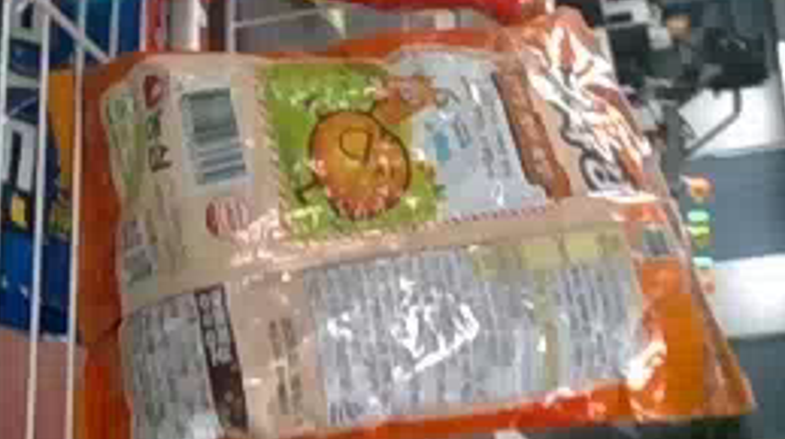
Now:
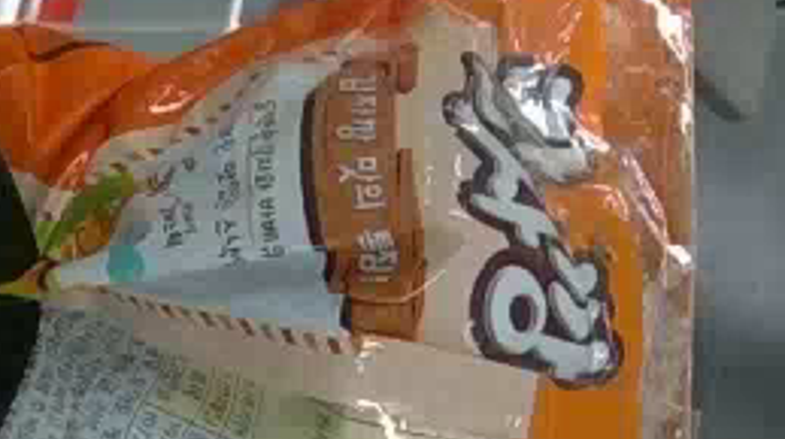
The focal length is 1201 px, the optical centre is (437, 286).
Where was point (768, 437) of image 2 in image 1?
out of view
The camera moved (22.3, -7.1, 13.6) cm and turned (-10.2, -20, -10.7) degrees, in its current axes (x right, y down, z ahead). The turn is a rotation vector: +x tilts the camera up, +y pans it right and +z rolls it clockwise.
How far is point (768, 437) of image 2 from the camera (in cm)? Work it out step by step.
Match in image 1: out of view, so can't triangulate
Depth by eye: about 413.3 cm
